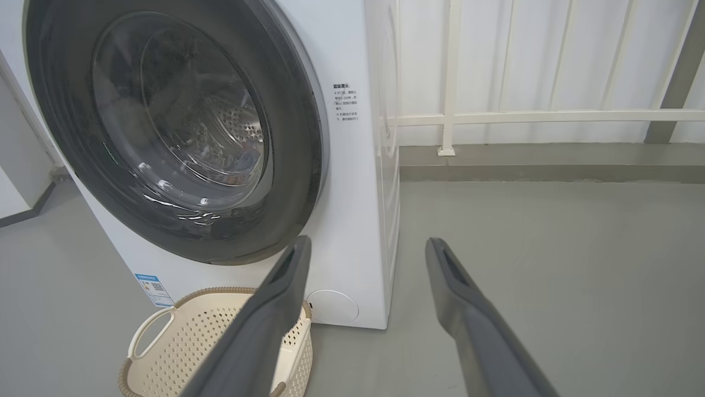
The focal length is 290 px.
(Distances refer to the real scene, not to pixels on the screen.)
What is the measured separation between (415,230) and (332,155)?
541mm

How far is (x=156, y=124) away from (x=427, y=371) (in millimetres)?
625

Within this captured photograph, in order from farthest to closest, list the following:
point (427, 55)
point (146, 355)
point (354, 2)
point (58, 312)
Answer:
point (427, 55) → point (58, 312) → point (146, 355) → point (354, 2)

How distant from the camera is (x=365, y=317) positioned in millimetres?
558

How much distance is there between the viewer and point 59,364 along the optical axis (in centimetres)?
60.4

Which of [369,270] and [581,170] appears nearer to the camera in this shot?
[369,270]

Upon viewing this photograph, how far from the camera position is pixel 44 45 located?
0.368 m

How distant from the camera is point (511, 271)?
0.690m

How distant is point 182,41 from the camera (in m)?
0.380

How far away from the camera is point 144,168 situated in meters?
0.505

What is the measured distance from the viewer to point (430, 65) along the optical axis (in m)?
1.007

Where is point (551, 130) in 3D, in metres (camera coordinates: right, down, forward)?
(0.798, -0.271, 1.139)

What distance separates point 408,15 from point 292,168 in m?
0.831

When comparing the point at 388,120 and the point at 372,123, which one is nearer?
the point at 372,123

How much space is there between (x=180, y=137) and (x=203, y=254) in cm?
20.1

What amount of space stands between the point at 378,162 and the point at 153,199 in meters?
0.394

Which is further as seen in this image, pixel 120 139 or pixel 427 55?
pixel 427 55

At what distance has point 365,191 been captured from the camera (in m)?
0.426

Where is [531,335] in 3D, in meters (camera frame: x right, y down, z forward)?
(0.339, 0.260, 0.538)

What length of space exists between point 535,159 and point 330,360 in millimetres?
1006

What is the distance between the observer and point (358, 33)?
33.0 cm

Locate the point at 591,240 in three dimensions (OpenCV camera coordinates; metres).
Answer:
(0.639, 0.112, 0.750)

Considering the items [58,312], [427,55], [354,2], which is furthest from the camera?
[427,55]
